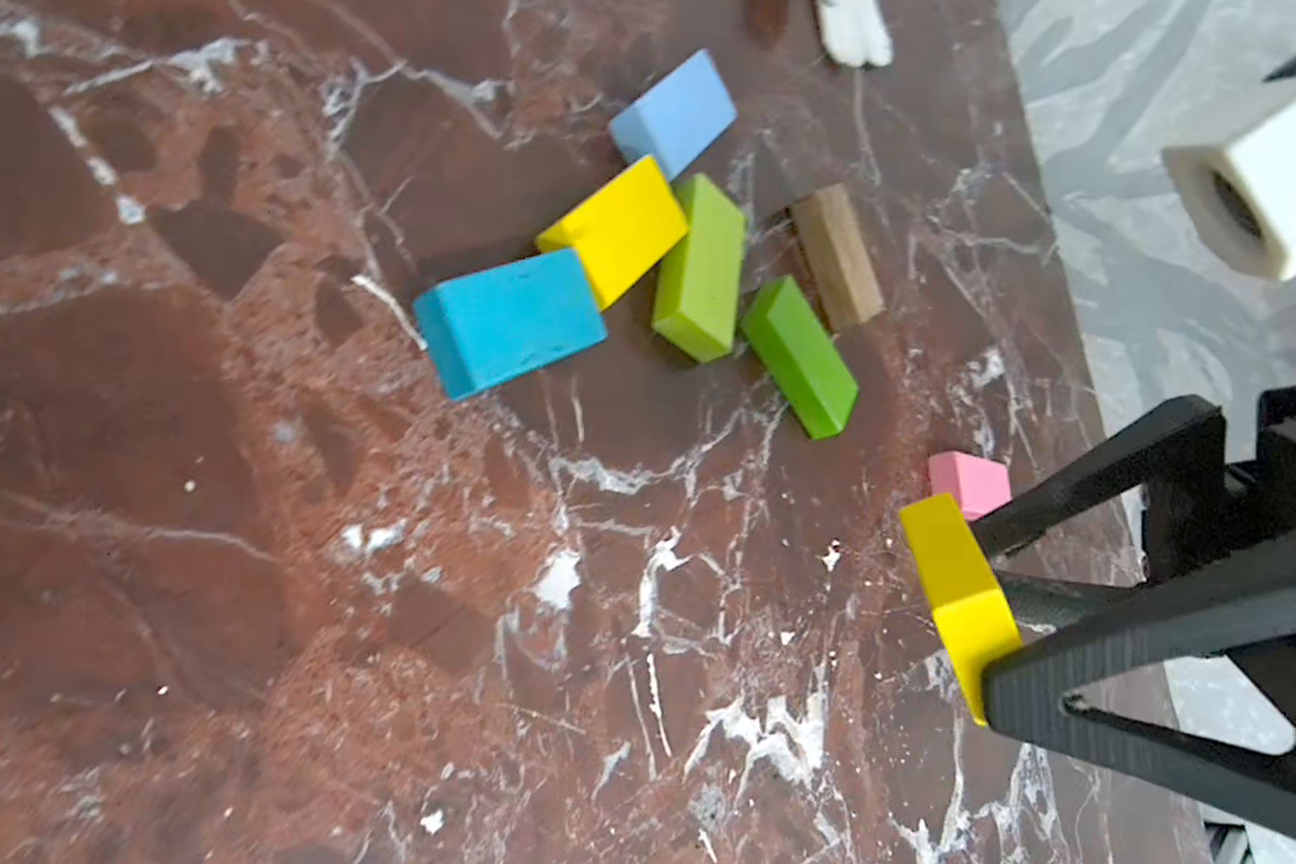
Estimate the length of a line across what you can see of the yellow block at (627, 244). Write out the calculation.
True size ~ 3.0 cm
Opposite edges: (591, 197), (647, 270)
Size in pixels = sqrt((647 - 591)**2 + (270 - 197)**2) = 92 px
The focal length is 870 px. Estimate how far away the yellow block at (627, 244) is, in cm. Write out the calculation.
Depth = focal length * true size / size in pixels = 870 * 3.0 / 92 = 28.4 cm
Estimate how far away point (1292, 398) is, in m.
0.23
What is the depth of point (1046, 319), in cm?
60.4
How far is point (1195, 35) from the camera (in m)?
0.64
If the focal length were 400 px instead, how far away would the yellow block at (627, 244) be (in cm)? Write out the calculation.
Depth = focal length * true size / size in pixels = 400 * 3.0 / 92 = 13.0 cm
